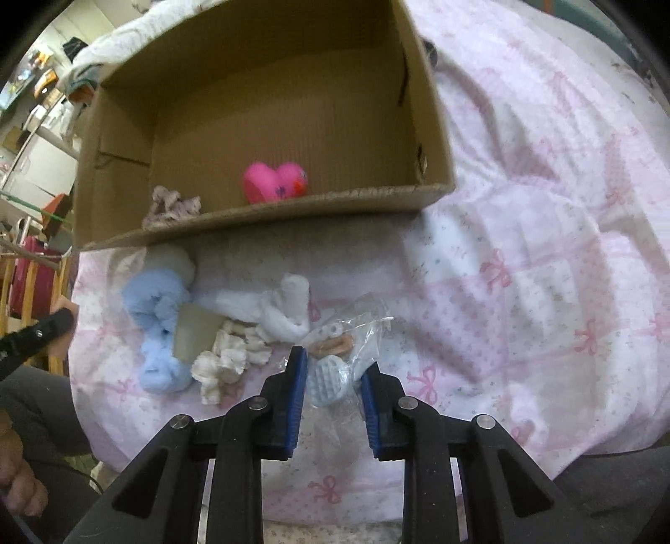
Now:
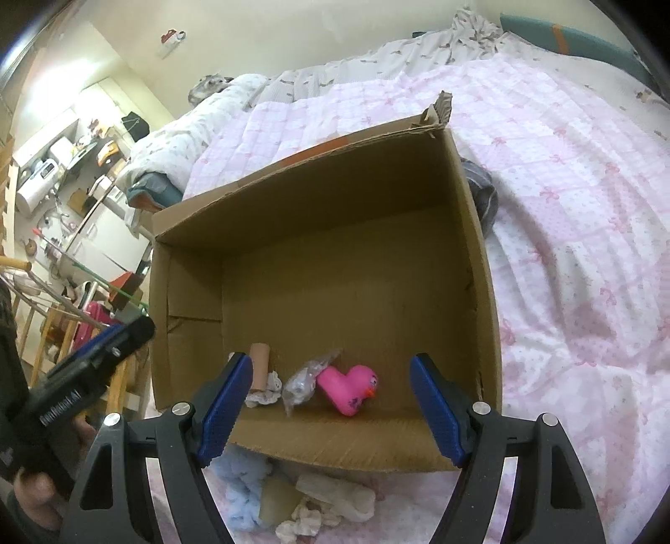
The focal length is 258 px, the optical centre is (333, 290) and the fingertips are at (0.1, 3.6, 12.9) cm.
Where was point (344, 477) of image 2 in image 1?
[270, 287]
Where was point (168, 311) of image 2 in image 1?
[99, 147]
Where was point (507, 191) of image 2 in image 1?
[448, 60]
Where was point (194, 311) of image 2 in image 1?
[124, 151]
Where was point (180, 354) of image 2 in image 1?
[105, 191]
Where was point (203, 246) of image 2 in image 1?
[142, 87]
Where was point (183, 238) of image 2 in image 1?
[123, 78]
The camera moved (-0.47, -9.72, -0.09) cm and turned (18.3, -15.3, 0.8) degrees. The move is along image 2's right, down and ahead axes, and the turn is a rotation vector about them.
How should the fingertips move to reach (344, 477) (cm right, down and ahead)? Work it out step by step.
In image 1: (270, 287)
Lens distortion: too large to triangulate
Depth by eye ≈ 17.4 cm
Right of the camera ≈ 1.0 cm
Down from the camera ≈ 15.7 cm
From the fingertips = (right, down, depth) - fingertips = (1.0, 15.7, 17.4) - (0.1, 3.6, 12.9) = (0.9, 12.1, 4.5) cm
Between the fingers? no
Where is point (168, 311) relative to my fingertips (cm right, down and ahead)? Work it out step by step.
In image 1: (99, 147)
Lens distortion: too large to triangulate
Depth by eye ≈ 22.9 cm
Right of the camera ≈ -17.2 cm
Down from the camera ≈ 2.3 cm
From the fingertips = (right, down, depth) - fingertips = (-17.2, 2.3, 22.9) - (0.1, 3.6, 12.9) = (-17.3, -1.3, 10.0) cm
Between the fingers? no
